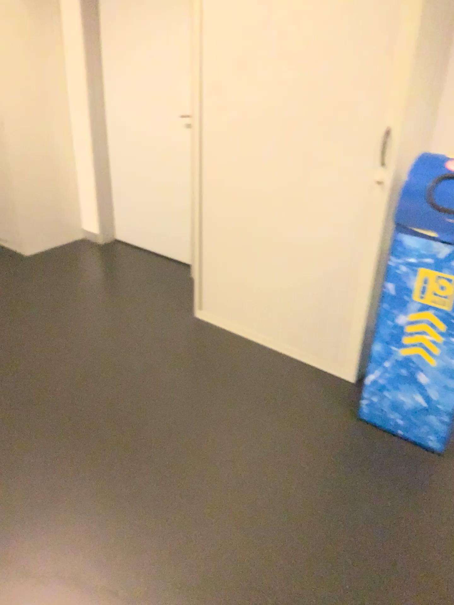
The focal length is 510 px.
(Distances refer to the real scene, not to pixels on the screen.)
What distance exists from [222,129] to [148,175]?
1280 millimetres

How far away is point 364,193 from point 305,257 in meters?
0.42

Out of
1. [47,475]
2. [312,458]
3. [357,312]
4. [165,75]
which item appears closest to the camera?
[47,475]

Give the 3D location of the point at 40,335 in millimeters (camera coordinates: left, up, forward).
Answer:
(981, -210, 2691)

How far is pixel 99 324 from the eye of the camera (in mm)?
2834

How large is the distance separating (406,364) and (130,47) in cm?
261

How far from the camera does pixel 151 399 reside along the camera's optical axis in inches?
88.9

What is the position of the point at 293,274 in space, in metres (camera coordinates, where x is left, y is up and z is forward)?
(-0.32, 0.10, 2.42)

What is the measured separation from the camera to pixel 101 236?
3.98 meters

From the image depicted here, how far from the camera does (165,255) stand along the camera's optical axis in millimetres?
3691

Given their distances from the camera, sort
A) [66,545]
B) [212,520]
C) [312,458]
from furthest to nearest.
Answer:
[312,458] → [212,520] → [66,545]

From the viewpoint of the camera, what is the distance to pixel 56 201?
374 cm

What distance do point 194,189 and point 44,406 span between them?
1253 mm

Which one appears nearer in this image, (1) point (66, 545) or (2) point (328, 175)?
(1) point (66, 545)

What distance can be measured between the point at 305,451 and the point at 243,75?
5.24 ft

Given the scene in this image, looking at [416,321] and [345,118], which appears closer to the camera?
[416,321]

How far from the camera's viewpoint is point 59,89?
346cm

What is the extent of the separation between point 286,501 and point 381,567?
0.36 m

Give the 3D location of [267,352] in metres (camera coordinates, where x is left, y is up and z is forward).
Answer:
(-0.21, -0.29, 2.63)

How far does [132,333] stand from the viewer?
2754 mm

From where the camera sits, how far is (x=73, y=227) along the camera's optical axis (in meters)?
3.93

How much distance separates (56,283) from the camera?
3.27m

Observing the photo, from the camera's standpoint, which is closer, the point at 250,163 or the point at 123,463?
the point at 123,463
